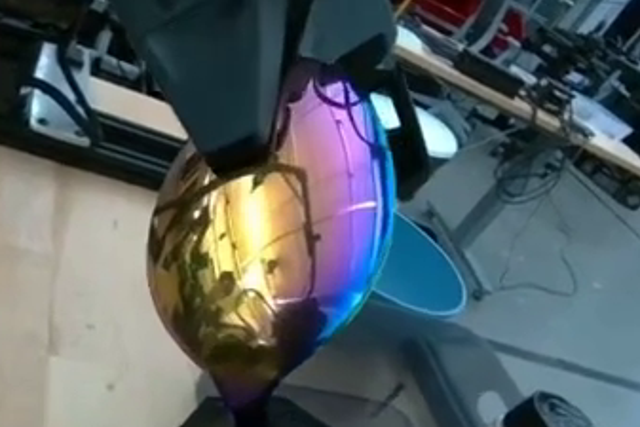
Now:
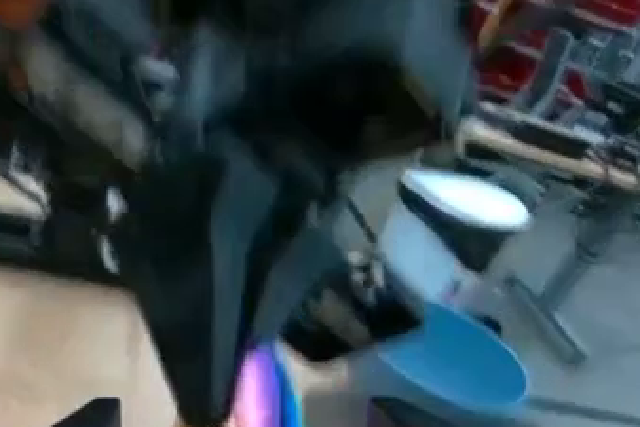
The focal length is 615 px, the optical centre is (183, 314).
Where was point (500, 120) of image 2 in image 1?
[443, 46]
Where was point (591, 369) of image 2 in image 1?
[492, 304]
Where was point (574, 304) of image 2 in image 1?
[483, 242]
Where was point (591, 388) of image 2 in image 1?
[491, 321]
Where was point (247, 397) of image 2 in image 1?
moved
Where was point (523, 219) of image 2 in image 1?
[454, 149]
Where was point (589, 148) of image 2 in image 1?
[522, 88]
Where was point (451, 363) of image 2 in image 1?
[390, 268]
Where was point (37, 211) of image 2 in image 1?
out of view
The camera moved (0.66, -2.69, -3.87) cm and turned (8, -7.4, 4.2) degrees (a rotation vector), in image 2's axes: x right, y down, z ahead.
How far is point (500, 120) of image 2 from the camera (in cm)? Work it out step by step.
In image 1: (443, 46)
Lens distortion: small
With the camera's turn undone = (443, 46) rotated by (-8, 7.4, -4.2) degrees = (508, 109)
Disparity in y = 109 - 120 = -11 px
Pixels from centre = 109 - 314 = -205 px
Depth = (focal length * move down - pixels from centre * move ahead) / disparity = (615 * (-2.69) - (-205) * (-3.87)) / (-11) = (-1654.35 - 793.35) / (-11) = -2447.7 / (-11) = 222.5 cm
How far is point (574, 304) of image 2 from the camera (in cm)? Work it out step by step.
In image 1: (483, 242)
Lens distortion: small
With the camera's turn undone = (483, 242) rotated by (-8, 7.4, -4.2) degrees = (582, 300)
Disparity in x = 582 - 574 = 8 px, too small to triangulate
Depth by eye ≈ 311.3 cm
